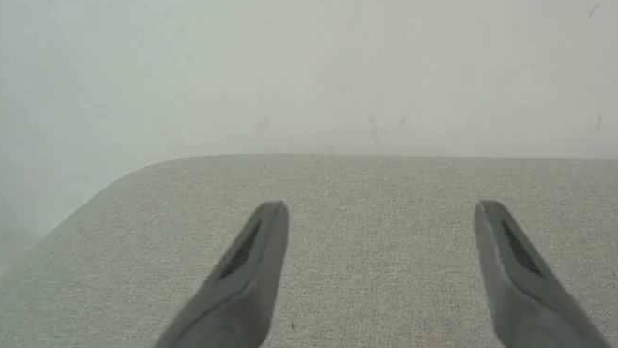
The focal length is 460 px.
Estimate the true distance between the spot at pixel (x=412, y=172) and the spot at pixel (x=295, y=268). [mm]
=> approximately 155mm
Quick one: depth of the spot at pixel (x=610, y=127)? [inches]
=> approximately 19.4in
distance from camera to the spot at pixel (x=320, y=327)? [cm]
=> approximately 26.3cm
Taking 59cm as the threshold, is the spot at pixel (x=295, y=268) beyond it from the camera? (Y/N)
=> N
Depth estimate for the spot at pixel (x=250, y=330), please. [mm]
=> approximately 86mm
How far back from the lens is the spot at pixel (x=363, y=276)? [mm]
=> approximately 295mm
